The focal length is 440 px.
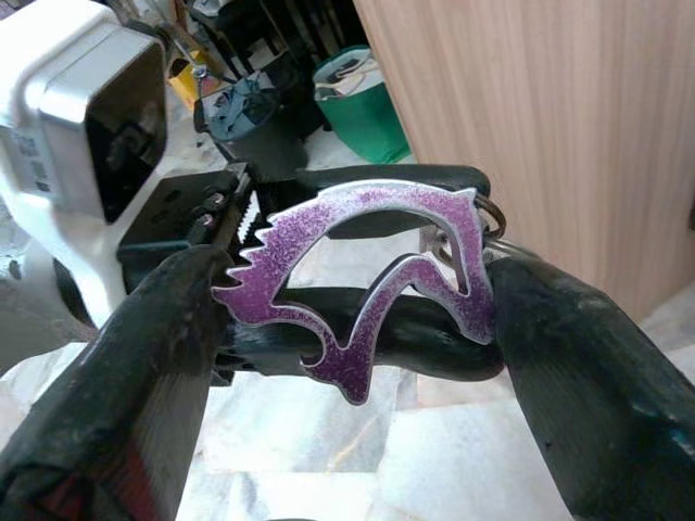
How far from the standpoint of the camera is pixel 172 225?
131mm

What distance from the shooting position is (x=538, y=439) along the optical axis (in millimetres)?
77

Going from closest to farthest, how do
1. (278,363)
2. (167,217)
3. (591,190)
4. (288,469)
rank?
(278,363) → (167,217) → (591,190) → (288,469)

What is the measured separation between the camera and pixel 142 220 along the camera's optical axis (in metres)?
0.134

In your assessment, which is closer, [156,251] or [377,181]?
[377,181]

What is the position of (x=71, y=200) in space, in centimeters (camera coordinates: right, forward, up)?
(-7.2, 11.4, 1.5)

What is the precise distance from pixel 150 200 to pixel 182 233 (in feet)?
0.079

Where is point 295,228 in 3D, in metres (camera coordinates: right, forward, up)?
(-0.010, 0.087, 0.006)

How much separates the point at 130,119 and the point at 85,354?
0.078m

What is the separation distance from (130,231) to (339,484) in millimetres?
928

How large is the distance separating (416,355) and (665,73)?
0.500 m

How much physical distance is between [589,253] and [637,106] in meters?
0.318

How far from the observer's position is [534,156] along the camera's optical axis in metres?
0.645

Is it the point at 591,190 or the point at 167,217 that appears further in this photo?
the point at 591,190

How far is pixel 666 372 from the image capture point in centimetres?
5.8

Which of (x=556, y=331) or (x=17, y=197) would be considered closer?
(x=556, y=331)

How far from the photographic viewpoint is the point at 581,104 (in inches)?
20.44

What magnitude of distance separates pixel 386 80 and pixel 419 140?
12.5 cm

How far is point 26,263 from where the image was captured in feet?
0.470

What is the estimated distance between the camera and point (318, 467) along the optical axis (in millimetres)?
965

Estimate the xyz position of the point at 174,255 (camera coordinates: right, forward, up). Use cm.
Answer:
(-3.4, 8.6, 0.0)

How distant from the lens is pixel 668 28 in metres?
0.415

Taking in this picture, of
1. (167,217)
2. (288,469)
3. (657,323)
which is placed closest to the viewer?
(167,217)
